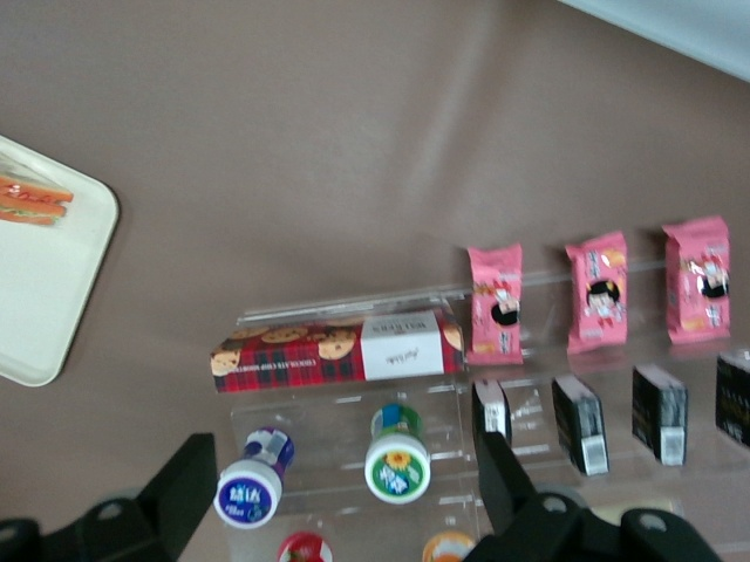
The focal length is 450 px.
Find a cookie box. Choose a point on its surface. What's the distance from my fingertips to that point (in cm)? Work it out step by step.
Where the fingertips would meet: at (351, 436), depth ≈ 15.5 cm
Cookie box: at (404, 344), depth ≈ 41.8 cm
Forward = object depth - fingertip depth = 41.8 - 15.5 = 26.3 cm
Right of the fingertips ≈ 3.3 cm
Down from the fingertips ≈ 0.5 cm
Distance = √(forward² + right² + down²) = √(26.3² + 3.3² + 0.5²) = 26.5 cm
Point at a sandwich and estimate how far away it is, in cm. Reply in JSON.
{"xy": [32, 199], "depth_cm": 48.5}
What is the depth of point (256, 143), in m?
0.51
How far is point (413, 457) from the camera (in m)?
0.37
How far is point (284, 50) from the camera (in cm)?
49.3
